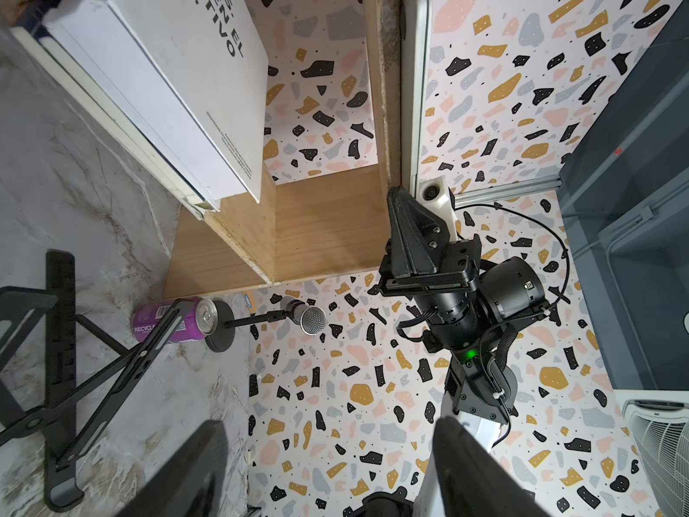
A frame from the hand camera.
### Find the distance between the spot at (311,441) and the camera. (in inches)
Approx. 29.7 inches.

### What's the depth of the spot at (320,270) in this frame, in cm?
Approx. 47.3 centimeters.

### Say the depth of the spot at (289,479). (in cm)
Approx. 73.0 centimeters.

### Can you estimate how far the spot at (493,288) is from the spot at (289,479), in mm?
Approx. 720 millimeters.

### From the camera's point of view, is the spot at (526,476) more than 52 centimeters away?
Yes.

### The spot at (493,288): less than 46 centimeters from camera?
Yes.

